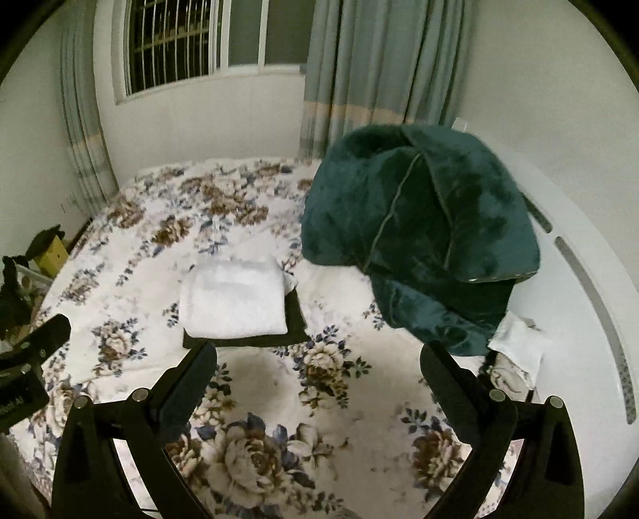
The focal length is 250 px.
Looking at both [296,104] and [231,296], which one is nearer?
[231,296]

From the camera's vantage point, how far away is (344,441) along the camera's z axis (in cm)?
42.6

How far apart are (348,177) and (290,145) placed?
80.0 centimetres

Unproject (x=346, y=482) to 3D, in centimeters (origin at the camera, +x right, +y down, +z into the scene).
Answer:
(5.5, 42.4, 36.1)

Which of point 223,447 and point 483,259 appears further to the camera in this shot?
point 483,259

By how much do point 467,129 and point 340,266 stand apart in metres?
1.102

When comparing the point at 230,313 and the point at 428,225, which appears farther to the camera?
the point at 428,225

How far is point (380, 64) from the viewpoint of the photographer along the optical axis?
955 mm

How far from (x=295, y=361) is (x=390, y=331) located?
0.259 meters

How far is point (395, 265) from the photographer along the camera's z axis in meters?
0.680

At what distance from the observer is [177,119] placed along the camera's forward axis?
1174 millimetres

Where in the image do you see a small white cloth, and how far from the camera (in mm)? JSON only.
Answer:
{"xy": [517, 339], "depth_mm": 535}

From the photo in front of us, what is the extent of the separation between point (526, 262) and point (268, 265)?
0.796 m

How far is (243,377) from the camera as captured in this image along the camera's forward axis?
496 millimetres

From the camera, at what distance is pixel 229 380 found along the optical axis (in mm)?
486

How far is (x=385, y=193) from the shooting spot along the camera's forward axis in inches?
28.52

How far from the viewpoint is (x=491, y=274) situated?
61.3cm

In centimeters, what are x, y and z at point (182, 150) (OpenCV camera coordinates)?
(-91.5, -81.1, 133.2)
